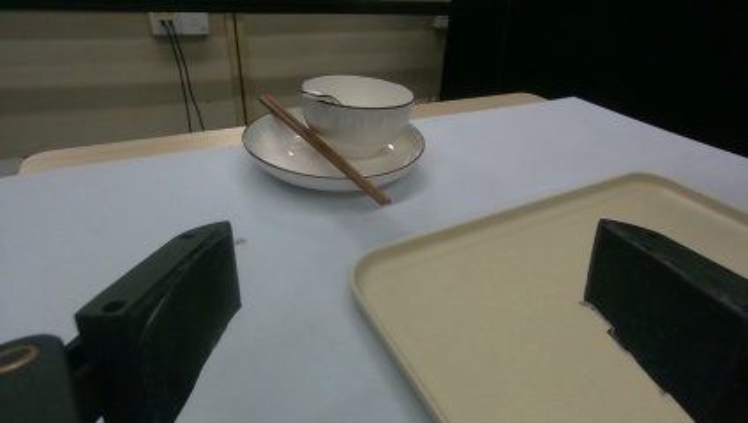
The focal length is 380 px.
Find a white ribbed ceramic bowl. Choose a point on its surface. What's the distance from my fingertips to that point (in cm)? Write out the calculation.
Where the fingertips would meet: pixel (406, 237), depth: about 11.4 cm
White ribbed ceramic bowl: pixel (357, 122), depth: about 34.8 cm
Forward = object depth - fingertip depth = 34.8 - 11.4 = 23.4 cm
Right of the fingertips: about -2.5 cm
Down from the fingertips: about -8.9 cm
Distance = sqrt(forward^2 + right^2 + down^2) = sqrt(23.4^2 + (-2.5)^2 + (-8.9)^2) = 25.2 cm
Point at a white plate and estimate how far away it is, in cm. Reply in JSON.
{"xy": [281, 152], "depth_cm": 40.0}
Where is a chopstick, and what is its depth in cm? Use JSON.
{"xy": [300, 127], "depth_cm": 38.2}
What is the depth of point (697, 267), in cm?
7.1
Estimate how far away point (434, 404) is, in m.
0.182
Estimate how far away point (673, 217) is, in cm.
36.2
